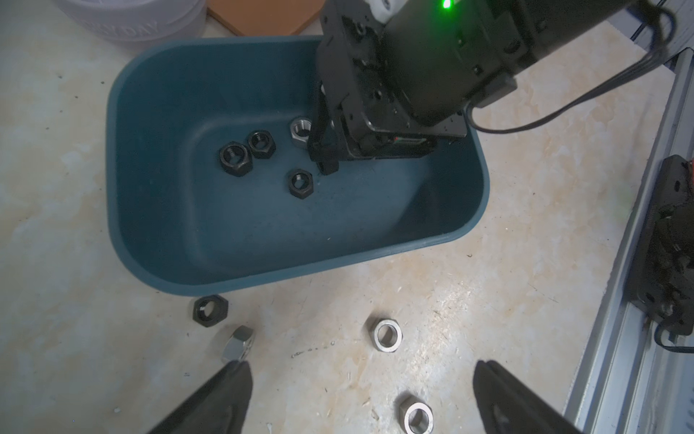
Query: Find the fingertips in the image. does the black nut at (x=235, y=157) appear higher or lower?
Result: higher
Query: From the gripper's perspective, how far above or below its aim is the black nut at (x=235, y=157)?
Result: 4.4 cm up
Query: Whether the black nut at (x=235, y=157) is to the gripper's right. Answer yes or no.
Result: no
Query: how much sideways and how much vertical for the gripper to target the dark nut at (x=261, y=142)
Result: 8.5 cm to the left, 5.3 cm up
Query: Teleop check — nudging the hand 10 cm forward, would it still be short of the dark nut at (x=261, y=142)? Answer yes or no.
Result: yes
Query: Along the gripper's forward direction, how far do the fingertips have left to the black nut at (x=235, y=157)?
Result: 15.3 cm
